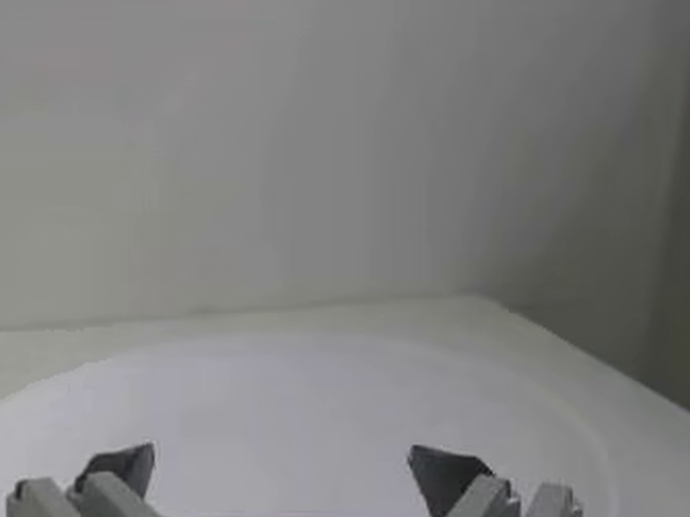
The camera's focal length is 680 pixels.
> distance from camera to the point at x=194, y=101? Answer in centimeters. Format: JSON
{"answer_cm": 58.1}
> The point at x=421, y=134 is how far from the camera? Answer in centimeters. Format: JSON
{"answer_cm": 63.1}
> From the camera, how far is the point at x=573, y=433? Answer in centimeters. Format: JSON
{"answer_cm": 33.3}
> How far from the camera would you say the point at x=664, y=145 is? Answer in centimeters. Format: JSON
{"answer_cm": 68.4}
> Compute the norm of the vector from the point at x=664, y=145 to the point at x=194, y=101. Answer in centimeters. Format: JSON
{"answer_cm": 44.0}
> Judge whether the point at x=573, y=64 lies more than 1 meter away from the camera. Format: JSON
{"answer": false}
